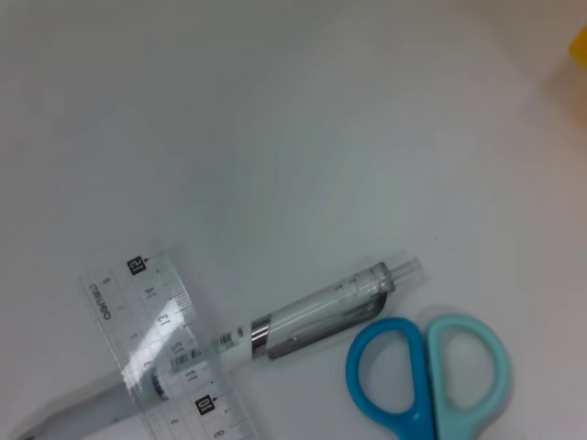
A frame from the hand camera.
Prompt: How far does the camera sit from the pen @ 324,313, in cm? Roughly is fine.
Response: It's roughly 18 cm from the lens.

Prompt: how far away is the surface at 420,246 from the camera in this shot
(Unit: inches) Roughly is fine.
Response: Roughly 8 in.

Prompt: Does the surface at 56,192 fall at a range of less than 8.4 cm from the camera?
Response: No

